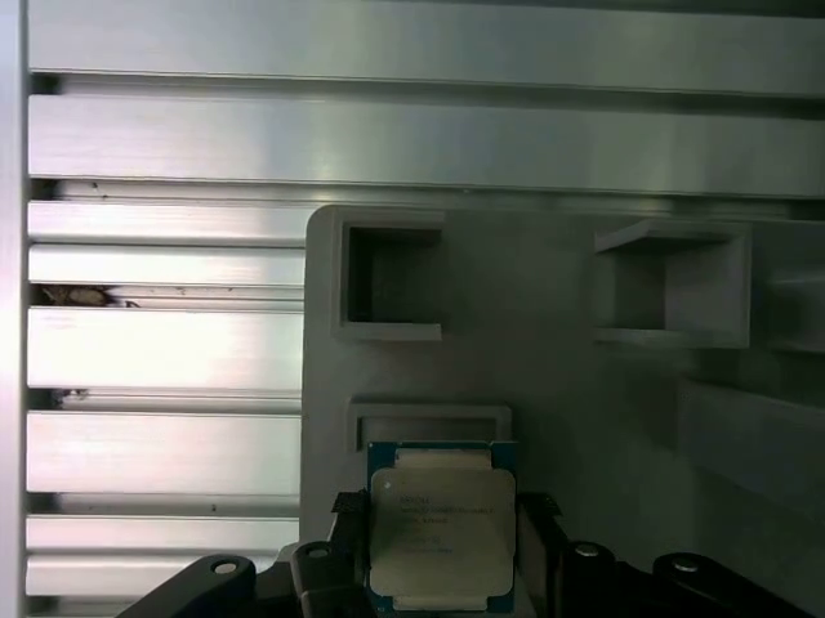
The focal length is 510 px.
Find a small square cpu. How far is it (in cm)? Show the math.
Pixel: (442, 537)
Edges: (371, 527), (514, 527)
Span in the image = 514 - 371 = 143 px
Real span: about 4.0 cm
Distance from the camera = focal length * real span / span in the image = 510 * 4.0 / 143 = 14.3 cm
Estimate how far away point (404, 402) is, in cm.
18.8
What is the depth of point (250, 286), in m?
0.194
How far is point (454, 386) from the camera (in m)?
0.188
